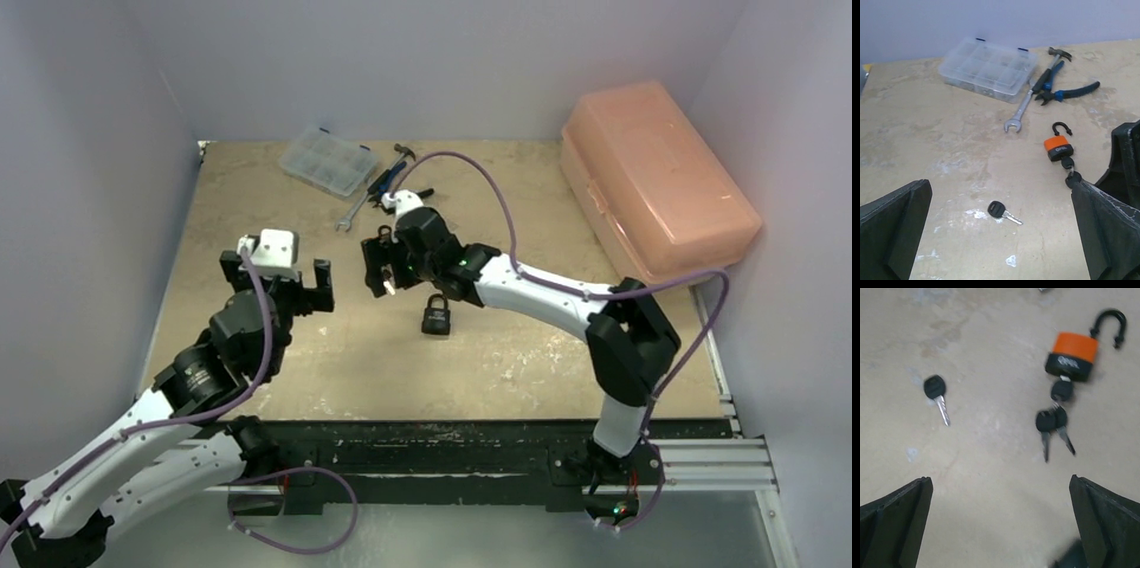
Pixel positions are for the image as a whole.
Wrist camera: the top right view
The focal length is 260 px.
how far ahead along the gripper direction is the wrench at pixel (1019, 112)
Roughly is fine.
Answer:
34 cm or so.
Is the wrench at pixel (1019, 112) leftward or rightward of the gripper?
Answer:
The answer is right.
